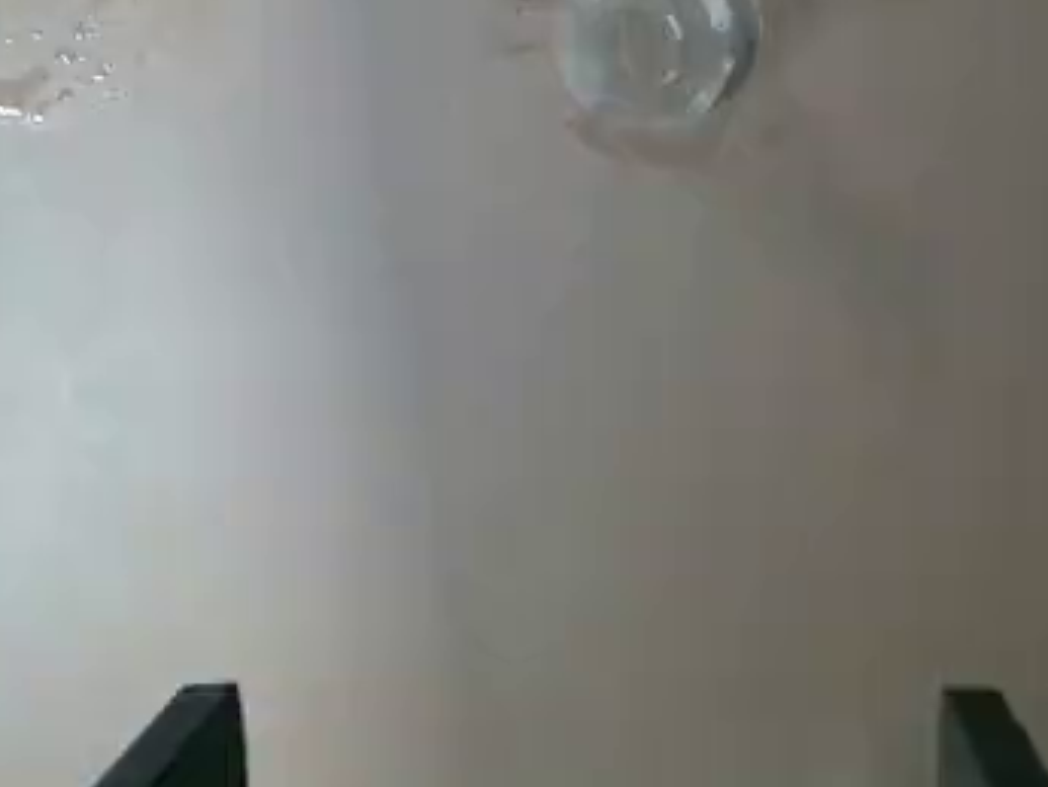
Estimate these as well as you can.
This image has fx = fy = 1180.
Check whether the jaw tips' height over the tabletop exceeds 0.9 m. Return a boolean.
False.
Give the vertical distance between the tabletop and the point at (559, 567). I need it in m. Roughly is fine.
Its height is 0.00 m.
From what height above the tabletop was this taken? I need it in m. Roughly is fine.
It's 0.58 m up.
